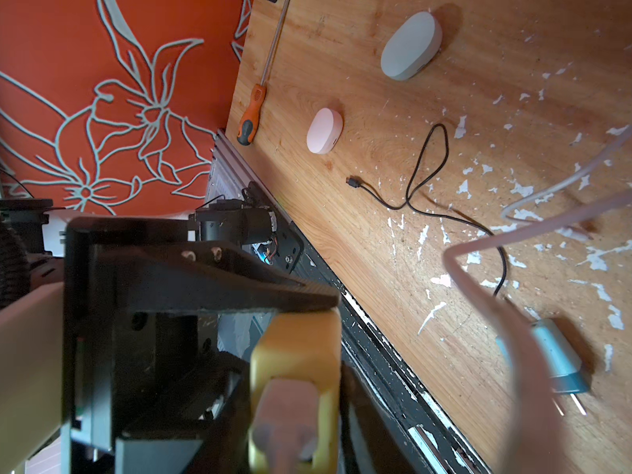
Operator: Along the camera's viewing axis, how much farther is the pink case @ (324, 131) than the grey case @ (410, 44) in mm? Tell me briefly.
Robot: Around 93 millimetres, I think.
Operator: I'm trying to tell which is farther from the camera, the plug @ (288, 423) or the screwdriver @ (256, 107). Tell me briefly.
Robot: The screwdriver, by depth.
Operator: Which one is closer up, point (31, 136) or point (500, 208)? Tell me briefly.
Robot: Should be point (500, 208).
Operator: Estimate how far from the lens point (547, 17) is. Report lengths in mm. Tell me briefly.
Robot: Somewhere near 218 millimetres.
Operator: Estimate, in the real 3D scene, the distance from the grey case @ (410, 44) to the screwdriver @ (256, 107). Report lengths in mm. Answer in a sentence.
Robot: I get 316 millimetres.
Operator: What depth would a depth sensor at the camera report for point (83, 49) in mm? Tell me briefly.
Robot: Somewhere near 433 millimetres.
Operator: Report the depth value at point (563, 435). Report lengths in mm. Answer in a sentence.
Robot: The depth is 231 millimetres.
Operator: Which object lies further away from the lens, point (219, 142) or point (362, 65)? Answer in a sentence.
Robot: Point (219, 142), it's more distant.
